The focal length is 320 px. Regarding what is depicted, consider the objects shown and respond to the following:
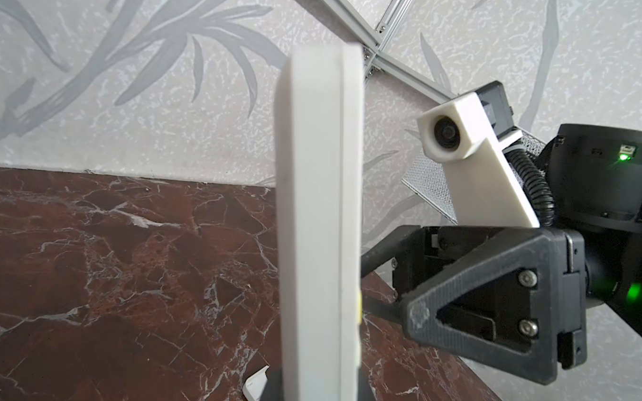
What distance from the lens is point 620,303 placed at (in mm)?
185

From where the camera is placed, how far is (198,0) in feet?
1.522

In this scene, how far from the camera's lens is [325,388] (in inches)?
2.45

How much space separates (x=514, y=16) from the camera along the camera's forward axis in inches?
24.57

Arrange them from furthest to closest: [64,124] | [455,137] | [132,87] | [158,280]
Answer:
[132,87]
[64,124]
[158,280]
[455,137]

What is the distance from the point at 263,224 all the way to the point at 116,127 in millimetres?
274

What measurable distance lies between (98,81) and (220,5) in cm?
20.2

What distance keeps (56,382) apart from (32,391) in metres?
0.014

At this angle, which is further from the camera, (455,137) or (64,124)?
(64,124)

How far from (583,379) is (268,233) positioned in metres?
0.606

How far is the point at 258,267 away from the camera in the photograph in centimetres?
49.2

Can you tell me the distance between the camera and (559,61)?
58.4 cm

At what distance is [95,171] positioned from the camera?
49.2 centimetres

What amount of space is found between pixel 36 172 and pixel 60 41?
151mm

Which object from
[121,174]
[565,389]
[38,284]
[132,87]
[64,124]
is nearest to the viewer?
[38,284]

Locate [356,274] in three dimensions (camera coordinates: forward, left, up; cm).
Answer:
(5.7, -0.6, -1.3)

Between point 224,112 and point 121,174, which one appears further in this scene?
point 224,112

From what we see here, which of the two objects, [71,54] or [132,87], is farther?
[132,87]

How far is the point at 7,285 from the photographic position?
279 mm

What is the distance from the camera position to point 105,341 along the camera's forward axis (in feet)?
0.936

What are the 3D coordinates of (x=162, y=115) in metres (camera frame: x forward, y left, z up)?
(0.524, 0.258, 0.128)

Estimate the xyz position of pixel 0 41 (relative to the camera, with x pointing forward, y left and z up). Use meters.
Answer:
(0.350, 0.347, 0.161)

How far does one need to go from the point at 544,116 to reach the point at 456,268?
1.958 feet
